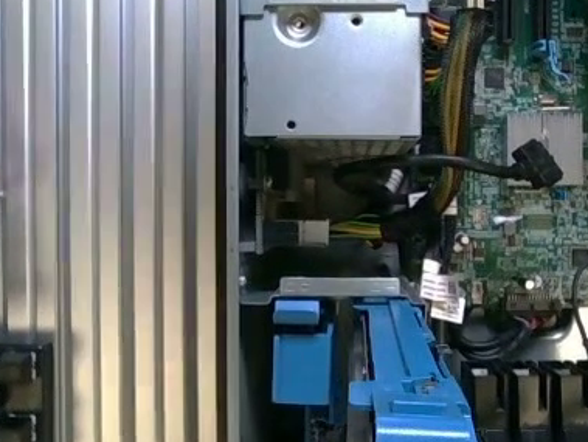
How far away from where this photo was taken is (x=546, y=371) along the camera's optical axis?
0.294 metres

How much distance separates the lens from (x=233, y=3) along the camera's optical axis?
214 mm

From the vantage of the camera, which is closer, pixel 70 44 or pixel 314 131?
pixel 314 131

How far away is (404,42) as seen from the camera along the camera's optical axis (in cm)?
21.2

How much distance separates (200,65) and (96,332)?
0.182 metres

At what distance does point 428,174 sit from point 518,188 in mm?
58

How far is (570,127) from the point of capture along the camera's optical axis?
34.2cm

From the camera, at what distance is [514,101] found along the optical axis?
35.2cm

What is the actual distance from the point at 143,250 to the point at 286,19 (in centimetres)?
22.0

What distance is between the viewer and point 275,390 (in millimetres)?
228

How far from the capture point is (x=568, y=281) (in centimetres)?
35.1

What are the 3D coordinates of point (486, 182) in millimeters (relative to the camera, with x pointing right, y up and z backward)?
(114, 23, -354)

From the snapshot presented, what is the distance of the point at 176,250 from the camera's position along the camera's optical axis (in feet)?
1.293

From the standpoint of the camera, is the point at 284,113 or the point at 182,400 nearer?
the point at 284,113

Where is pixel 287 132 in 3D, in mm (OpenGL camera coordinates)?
(-2, 31, -217)

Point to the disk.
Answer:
(415, 422)

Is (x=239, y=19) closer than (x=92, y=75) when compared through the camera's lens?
Yes

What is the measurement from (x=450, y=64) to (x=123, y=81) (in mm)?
219
